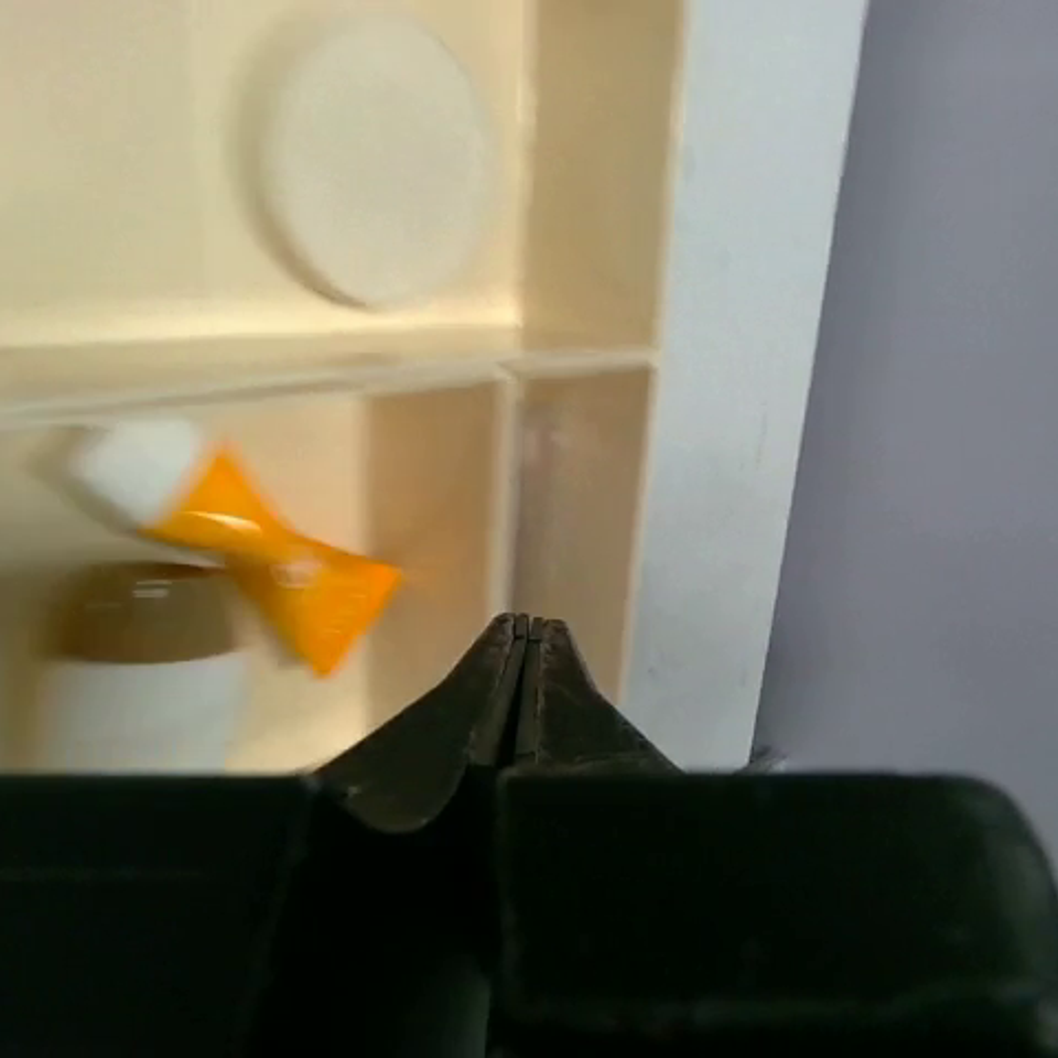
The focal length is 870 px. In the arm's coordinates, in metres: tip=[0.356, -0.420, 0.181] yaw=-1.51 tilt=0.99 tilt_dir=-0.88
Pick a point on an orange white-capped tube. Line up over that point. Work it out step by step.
Orange white-capped tube: pixel (159, 472)
Spot straight below the gripper: (158, 488)
Error right in the image ~ 0.001 m
Error up in the image ~ 0.003 m
Image right, in the arm's axes = (cos(yaw), sin(yaw)) = (cos(-1.51), sin(-1.51)) = (0.061, -0.998)
Image up, in the arm's axes = (-sin(yaw), cos(yaw)) = (0.998, 0.061)
Move = error right * image right + error up * image up = 0.001 * (0.061, -0.998) + 0.003 * (0.998, 0.061) = (0.003, -0.001) m
Goal = tip + move = (0.356, -0.420) + (0.003, -0.001) = (0.359, -0.421) m
Length of the move = sqrt(0.003**2 + (-0.001)**2) = 0.003 m
Lined up before the move (within 0.02 m)? 0.003 < 0.02, so yes
